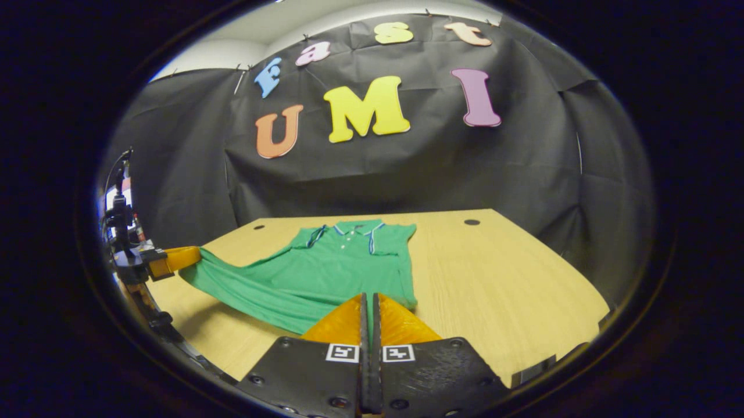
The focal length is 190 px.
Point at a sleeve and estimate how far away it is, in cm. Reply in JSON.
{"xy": [391, 235], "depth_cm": 52.9}
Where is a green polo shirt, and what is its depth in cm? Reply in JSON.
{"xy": [344, 260], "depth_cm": 42.2}
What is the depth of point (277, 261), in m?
0.421
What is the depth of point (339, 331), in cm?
8.6
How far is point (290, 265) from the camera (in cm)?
40.3
